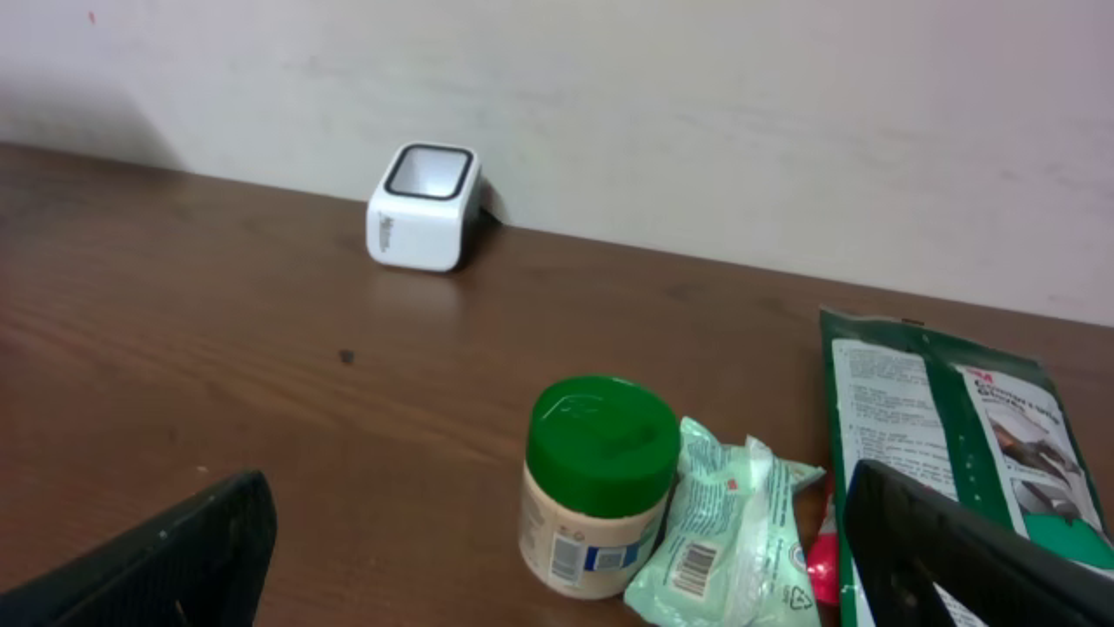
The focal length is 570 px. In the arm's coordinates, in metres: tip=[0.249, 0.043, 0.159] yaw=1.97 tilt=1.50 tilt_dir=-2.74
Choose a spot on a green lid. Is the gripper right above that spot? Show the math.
Green lid: at (596, 488)
Going straight down, the gripper lands: below the picture
Error right in the picture ≈ 0.022 m
Error up in the picture ≈ 0.093 m
Picture right, in the arm's axes = (cos(yaw), sin(yaw)) = (cos(1.97), sin(1.97)) = (-0.389, 0.921)
Picture up, in the arm's axes = (-sin(yaw), cos(yaw)) = (-0.921, -0.389)
Move = error right × picture right + error up × picture up = 0.022 × (-0.389, 0.921) + 0.093 × (-0.921, -0.389) = (-0.094, -0.016) m
Goal = tip + move = (0.249, 0.043) + (-0.094, -0.016) = (0.155, 0.027) m
Distance to move = √((-0.094)² + (-0.016)²) = 0.095 m
Lined up (within 0.02 m)? 0.095 ≥ 0.02, so no
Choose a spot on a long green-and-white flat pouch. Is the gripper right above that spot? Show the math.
Long green-and-white flat pouch: at (949, 438)
Going straight down, the gripper lands: below the picture
Error right in the picture ≈ 0.214 m
Error up in the picture ≈ 0.160 m
Picture right, in the arm's axes = (cos(yaw), sin(yaw)) = (cos(1.97), sin(1.97)) = (-0.389, 0.921)
Picture up, in the arm's axes = (-sin(yaw), cos(yaw)) = (-0.921, -0.389)
Move = error right × picture right + error up × picture up = 0.214 × (-0.389, 0.921) + 0.160 × (-0.921, -0.389) = (-0.231, 0.135) m
Goal = tip + move = (0.249, 0.043) + (-0.231, 0.135) = (0.018, 0.178) m
Distance to move = √((-0.231)² + 0.135²) = 0.268 m
Lined up (within 0.02 m)? 0.268 ≥ 0.02, so no
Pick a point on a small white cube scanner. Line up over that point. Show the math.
Small white cube scanner: at (422, 208)
Going straight down, the gripper lands: below the picture
Error right in the picture ≈ -0.113 m
Error up in the picture ≈ 0.418 m
Picture right, in the arm's axes = (cos(yaw), sin(yaw)) = (cos(1.97), sin(1.97)) = (-0.389, 0.921)
Picture up, in the arm's axes = (-sin(yaw), cos(yaw)) = (-0.921, -0.389)
Move = error right × picture right + error up × picture up = -0.113 × (-0.389, 0.921) + 0.418 × (-0.921, -0.389) = (-0.341, -0.267) m
Goal = tip + move = (0.249, 0.043) + (-0.341, -0.267) = (-0.092, -0.224) m
Distance to move = √((-0.341)² + (-0.267)²) = 0.433 m
Lined up already (within 0.02 m)? 0.433 ≥ 0.02, so no
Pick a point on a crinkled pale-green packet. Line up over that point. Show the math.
Crinkled pale-green packet: at (714, 549)
Going straight down, the gripper lands: below the picture
Error right in the picture ≈ 0.083 m
Error up in the picture ≈ 0.108 m
Picture right, in the arm's axes = (cos(yaw), sin(yaw)) = (cos(1.97), sin(1.97)) = (-0.389, 0.921)
Picture up, in the arm's axes = (-sin(yaw), cos(yaw)) = (-0.921, -0.389)
Move = error right × picture right + error up × picture up = 0.083 × (-0.389, 0.921) + 0.108 × (-0.921, -0.389) = (-0.132, 0.034) m
Goal = tip + move = (0.249, 0.043) + (-0.132, 0.034) = (0.117, 0.077) m
Distance to move = √((-0.132)² + 0.034²) = 0.136 m
Lined up already (within 0.02 m)? 0.136 ≥ 0.02, so no
